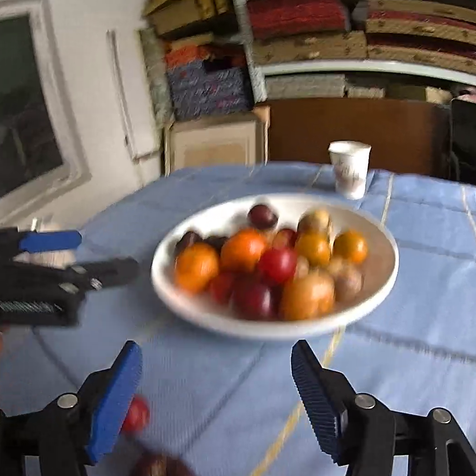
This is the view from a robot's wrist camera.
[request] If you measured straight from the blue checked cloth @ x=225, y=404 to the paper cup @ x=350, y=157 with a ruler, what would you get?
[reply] around 409 millimeters
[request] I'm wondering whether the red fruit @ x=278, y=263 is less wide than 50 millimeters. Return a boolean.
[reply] true
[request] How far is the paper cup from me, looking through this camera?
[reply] around 398 millimeters
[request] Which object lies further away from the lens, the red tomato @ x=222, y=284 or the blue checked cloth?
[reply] the red tomato
